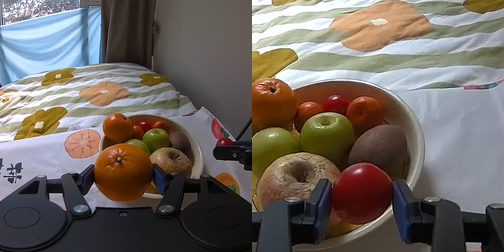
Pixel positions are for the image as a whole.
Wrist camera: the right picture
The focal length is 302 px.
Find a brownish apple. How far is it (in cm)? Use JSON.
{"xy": [297, 177], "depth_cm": 22.8}
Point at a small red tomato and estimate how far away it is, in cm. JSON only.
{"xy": [362, 193], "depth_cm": 13.4}
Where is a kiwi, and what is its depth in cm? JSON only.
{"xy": [380, 149], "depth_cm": 26.6}
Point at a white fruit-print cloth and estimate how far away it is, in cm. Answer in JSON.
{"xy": [473, 134], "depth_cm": 30.6}
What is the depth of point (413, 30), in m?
0.80
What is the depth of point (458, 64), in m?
0.67
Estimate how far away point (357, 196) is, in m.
0.13
